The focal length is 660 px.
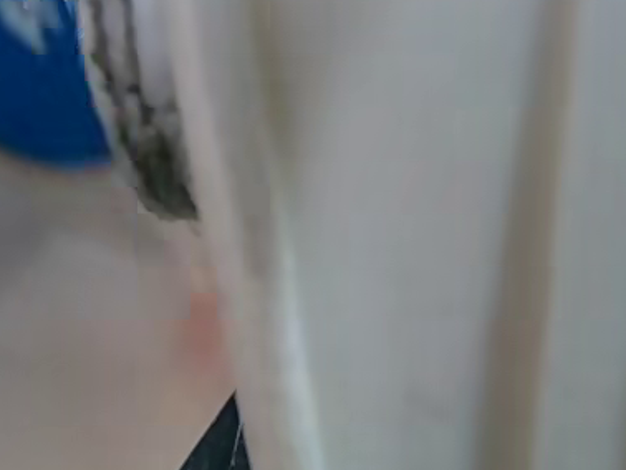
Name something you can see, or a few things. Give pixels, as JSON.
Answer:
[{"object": "box", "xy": [482, 277]}]

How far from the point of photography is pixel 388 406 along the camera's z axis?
0.184ft

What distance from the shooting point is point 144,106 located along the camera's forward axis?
0.063m

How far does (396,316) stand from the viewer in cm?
5.7

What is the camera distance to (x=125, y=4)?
62 millimetres

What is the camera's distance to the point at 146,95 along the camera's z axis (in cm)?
6.3
